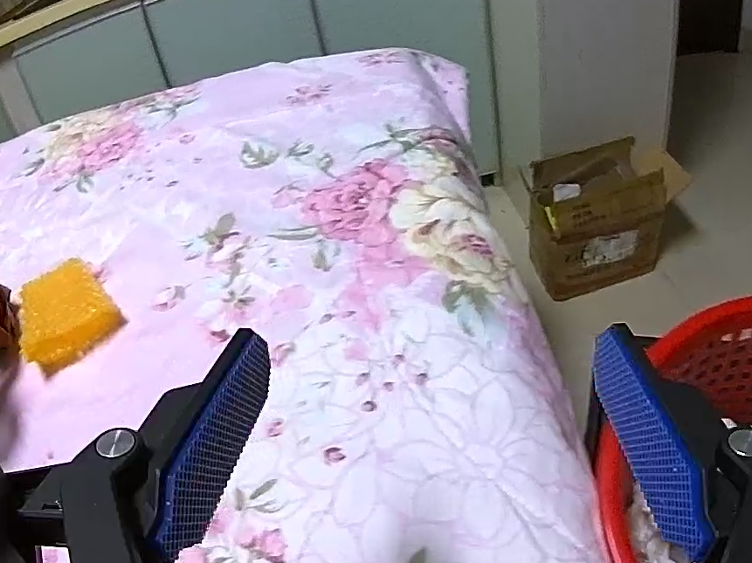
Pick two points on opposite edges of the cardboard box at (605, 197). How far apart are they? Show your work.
Actual span ≈ 29.5 cm
Opposite edges: (592, 147), (626, 278)
Span in pixels = sqrt((626 - 592)^2 + (278 - 147)^2) = 135 px
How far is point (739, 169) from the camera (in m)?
1.397
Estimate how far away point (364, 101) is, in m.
0.462
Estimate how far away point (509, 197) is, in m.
1.403
